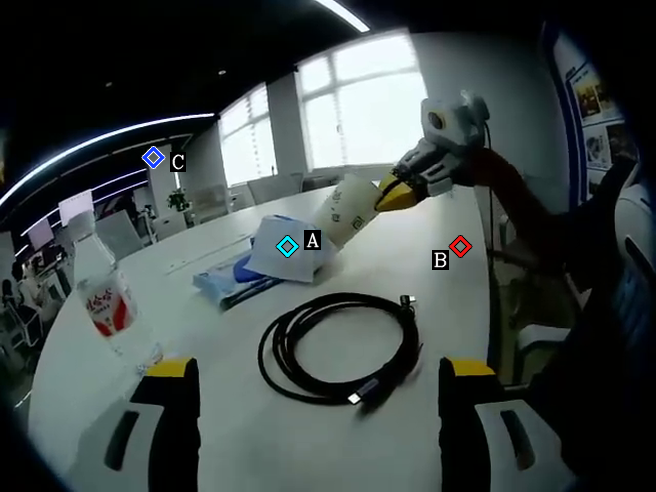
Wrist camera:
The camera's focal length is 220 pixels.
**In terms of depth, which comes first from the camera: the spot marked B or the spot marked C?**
spot marked B

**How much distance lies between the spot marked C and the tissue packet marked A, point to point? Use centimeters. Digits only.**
636.6

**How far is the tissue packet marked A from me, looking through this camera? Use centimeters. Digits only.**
31.9

